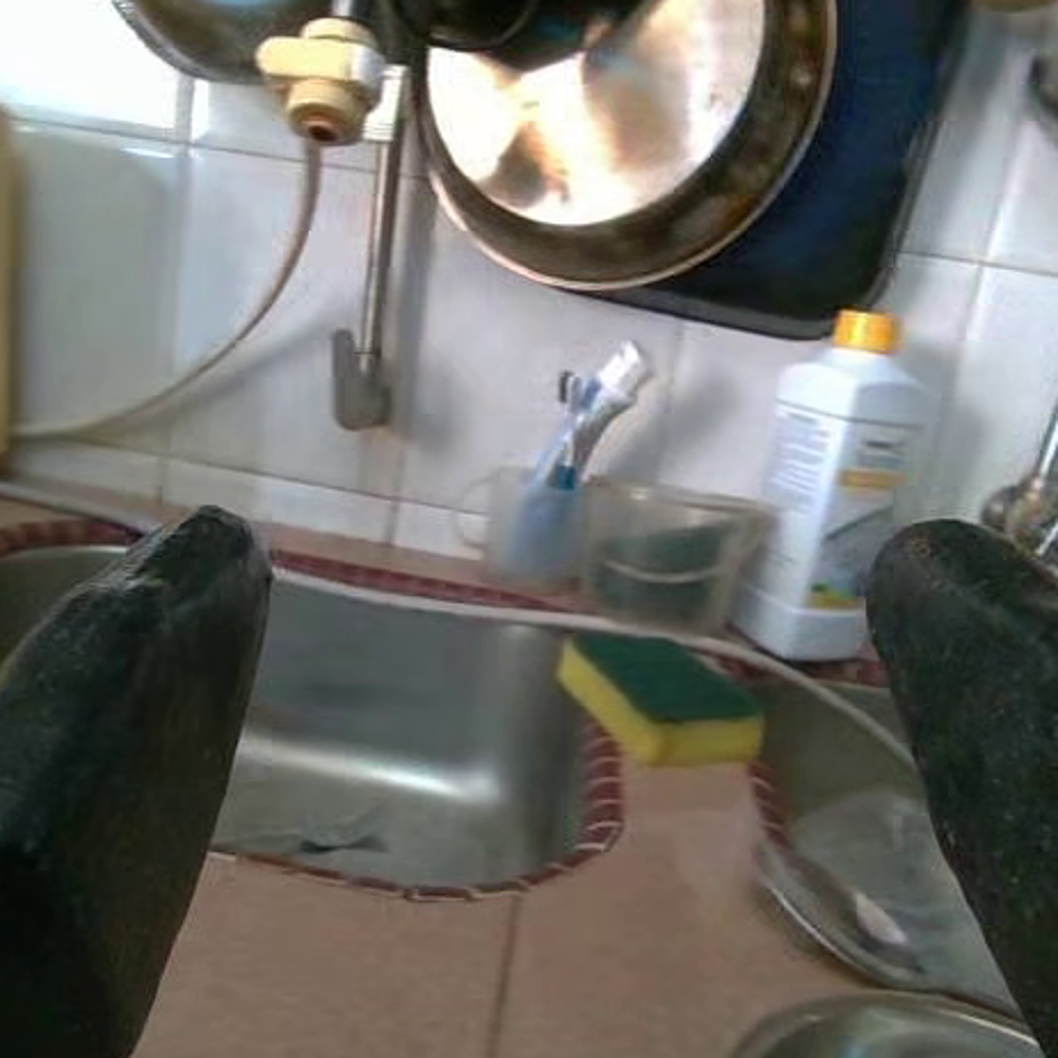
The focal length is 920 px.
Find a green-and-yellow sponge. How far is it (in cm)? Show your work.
Pixel: (666, 707)
Opposite edges: (570, 693), (758, 713)
Size in the image = sqrt((758 - 570)**2 + (713 - 693)**2) = 189 px
Actual size ~ 9.8 cm
Distance = focal length * actual size / size in the image = 920 * 9.8 / 189 = 47.7 cm
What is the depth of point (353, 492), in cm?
71.7
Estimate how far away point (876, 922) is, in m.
0.32
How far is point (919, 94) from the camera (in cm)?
57.0
